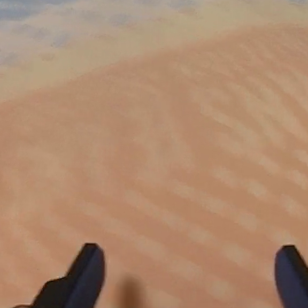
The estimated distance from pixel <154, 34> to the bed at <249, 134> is 185 mm.
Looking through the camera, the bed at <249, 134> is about 214 mm away.
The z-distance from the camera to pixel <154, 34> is 342 mm.
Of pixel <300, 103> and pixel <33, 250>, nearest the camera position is pixel <33, 250>.
